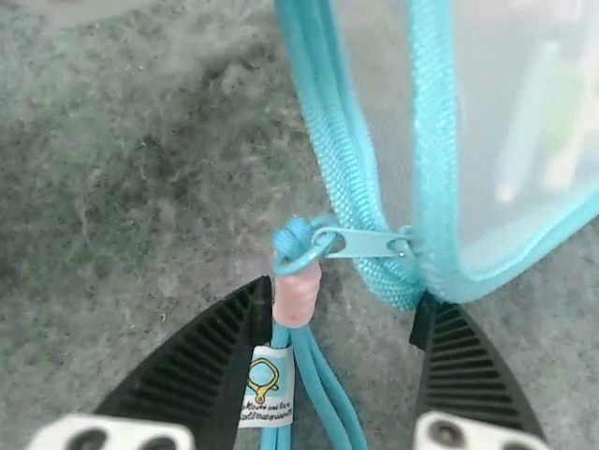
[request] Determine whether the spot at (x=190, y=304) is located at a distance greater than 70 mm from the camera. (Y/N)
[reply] Y.
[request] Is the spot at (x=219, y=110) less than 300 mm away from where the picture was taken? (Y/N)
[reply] Y.
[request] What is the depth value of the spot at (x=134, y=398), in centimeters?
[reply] That's 8.0 cm.
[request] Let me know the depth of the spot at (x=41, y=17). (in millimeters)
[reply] 152 mm or so.
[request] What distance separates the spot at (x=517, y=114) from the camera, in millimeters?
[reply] Looks like 173 mm.
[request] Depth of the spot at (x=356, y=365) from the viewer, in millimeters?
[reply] It's about 165 mm away.
